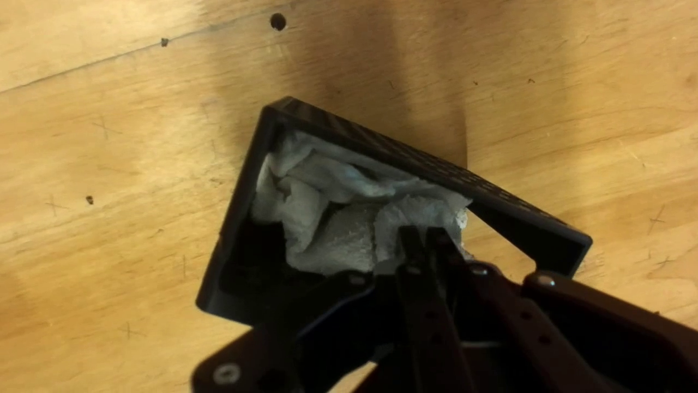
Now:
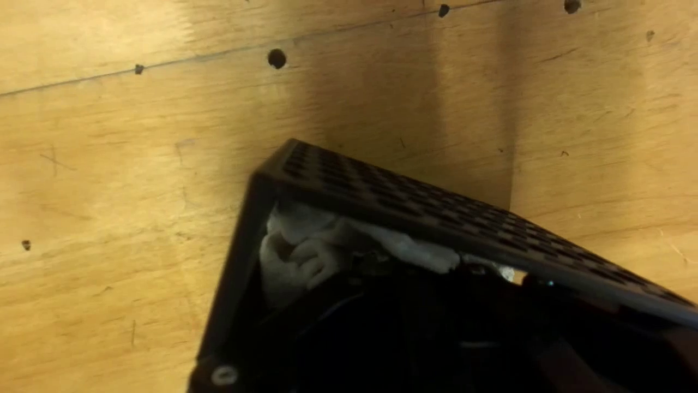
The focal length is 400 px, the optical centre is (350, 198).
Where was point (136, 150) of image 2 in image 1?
[169, 112]
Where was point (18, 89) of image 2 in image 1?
[68, 69]
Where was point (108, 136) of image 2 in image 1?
[145, 102]
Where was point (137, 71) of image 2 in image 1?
[163, 44]
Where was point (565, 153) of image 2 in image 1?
[531, 80]
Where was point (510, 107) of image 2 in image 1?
[480, 44]
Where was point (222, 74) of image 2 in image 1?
[233, 40]
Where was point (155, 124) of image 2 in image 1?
[182, 88]
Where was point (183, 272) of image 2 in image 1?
[219, 211]
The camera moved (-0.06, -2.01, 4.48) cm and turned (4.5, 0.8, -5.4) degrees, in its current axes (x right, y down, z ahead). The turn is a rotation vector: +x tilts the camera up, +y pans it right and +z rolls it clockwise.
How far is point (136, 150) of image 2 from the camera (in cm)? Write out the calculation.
Match in image 1: (169, 112)
Lens distortion: small
Without the rotation = (169, 112) rotated by (-4.5, -0.8, 5.4) degrees = (172, 127)
Shift in x = 172 - 136 = 36 px
Pixels from centre = 172 - 350 = -178 px
Depth = (focal length * move right - pixels from centre * move ahead) / shift = (400 * (-0.06) - (-178) * 4.48) / 36 = (-24 - (-797.44)) / 36 = 773.44 / 36 = 21.5 cm
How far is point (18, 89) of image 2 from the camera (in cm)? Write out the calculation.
Match in image 1: (68, 69)
Lens distortion: small
Without the rotation = (68, 69) rotated by (-4.5, -0.8, 5.4) degrees = (78, 76)
Shift in x = 78 - 18 = 60 px
Pixels from centre = 78 - 350 = -272 px
Depth = (focal length * move right - pixels from centre * move ahead) / shift = (400 * (-0.06) - (-272) * 4.48) / 60 = (-24 - (-1218.56)) / 60 = 1194.56 / 60 = 19.9 cm
